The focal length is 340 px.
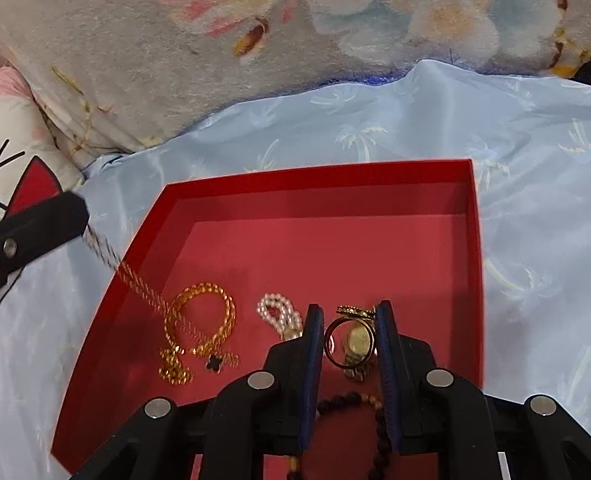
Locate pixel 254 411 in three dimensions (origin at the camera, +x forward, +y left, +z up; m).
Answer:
(0.072, 0.011, -0.040)

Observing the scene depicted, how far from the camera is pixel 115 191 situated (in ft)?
1.308

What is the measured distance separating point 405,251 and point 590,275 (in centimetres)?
12.1

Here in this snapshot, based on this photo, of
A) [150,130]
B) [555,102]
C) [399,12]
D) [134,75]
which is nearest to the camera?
[555,102]

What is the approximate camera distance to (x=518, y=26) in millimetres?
208

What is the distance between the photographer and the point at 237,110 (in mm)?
378

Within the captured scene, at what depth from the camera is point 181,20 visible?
0.284 m

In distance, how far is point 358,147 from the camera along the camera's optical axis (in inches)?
10.01

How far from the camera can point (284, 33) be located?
0.287 metres

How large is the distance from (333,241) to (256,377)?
0.162m

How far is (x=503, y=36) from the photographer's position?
0.223 m

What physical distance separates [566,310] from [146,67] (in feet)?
1.515

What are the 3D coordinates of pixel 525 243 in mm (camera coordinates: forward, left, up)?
(175, -140, -3)

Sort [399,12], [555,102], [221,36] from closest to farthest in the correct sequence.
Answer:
[555,102], [399,12], [221,36]

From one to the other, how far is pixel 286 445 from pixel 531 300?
0.162 m

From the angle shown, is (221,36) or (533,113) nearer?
(533,113)

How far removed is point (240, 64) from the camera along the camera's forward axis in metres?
0.329

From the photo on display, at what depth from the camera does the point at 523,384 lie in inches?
5.27

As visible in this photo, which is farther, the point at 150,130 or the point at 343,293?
the point at 150,130

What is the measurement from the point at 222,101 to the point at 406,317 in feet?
1.088

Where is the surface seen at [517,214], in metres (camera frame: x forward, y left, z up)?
(0.185, -0.142, 0.016)

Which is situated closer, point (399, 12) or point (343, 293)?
point (343, 293)

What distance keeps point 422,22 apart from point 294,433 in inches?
12.25
